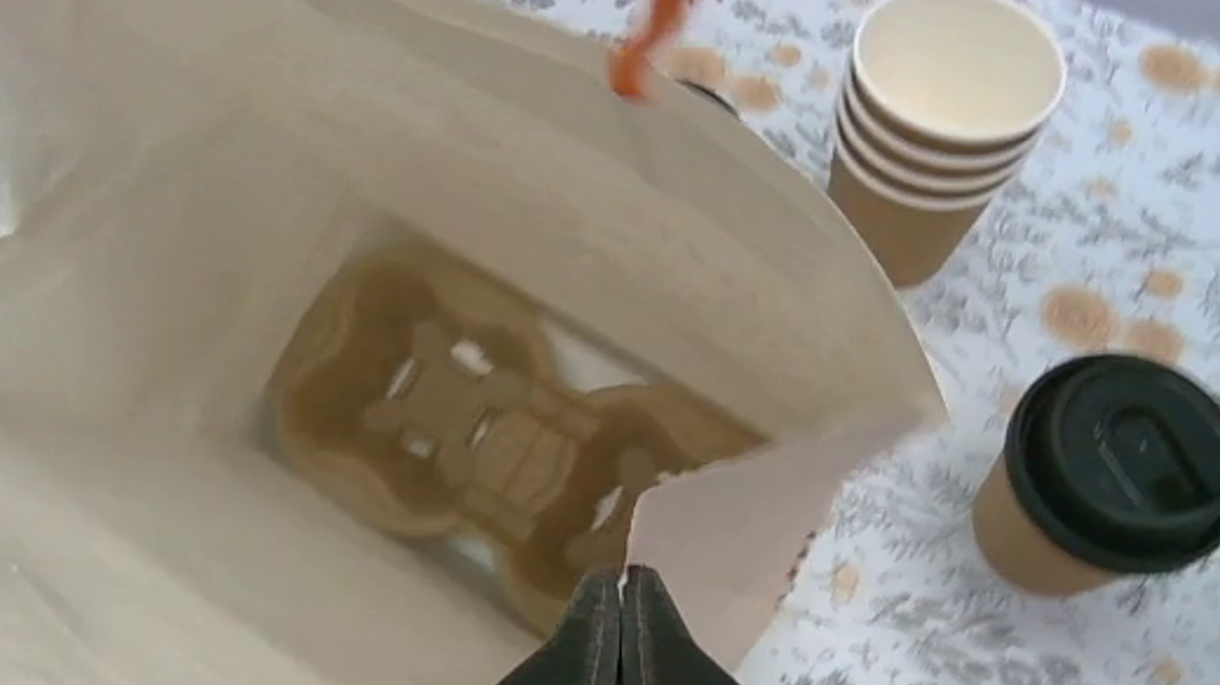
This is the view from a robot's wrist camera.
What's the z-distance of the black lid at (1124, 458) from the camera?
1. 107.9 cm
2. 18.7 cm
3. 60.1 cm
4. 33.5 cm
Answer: 4.
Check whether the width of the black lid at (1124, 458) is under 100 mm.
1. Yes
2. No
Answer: 1.
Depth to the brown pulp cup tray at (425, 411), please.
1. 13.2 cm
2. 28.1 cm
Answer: 2.
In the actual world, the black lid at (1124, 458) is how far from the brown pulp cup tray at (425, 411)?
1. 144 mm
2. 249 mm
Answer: 2.
